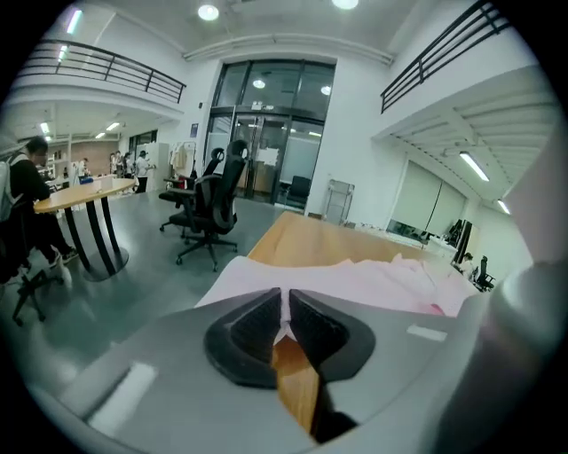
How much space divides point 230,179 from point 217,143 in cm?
369.3

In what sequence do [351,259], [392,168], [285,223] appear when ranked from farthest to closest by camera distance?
[392,168]
[285,223]
[351,259]

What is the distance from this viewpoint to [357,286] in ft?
0.75

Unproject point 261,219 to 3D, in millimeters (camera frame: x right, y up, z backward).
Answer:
(-426, 102, -2755)

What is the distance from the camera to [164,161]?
11.087 feet

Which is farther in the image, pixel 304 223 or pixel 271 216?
pixel 271 216

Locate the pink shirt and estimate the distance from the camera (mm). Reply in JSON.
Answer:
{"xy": [355, 279], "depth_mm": 247}

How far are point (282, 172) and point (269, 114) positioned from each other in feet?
5.60

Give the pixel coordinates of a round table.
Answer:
(89,191)

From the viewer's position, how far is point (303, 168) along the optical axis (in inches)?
137.91

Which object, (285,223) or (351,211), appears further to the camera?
(351,211)

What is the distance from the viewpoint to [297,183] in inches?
135.52

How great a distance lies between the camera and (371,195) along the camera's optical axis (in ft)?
10.03

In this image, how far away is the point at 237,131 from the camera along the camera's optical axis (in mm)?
3385

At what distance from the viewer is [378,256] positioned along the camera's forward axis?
390 millimetres

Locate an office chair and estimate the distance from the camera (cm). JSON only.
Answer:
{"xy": [214, 200], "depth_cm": 103.8}

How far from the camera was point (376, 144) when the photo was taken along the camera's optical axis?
8.634 ft

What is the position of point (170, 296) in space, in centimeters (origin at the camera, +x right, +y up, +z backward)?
(-88.8, -58.1, -81.0)

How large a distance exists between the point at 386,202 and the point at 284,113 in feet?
11.96

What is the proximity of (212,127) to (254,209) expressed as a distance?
124.93 inches
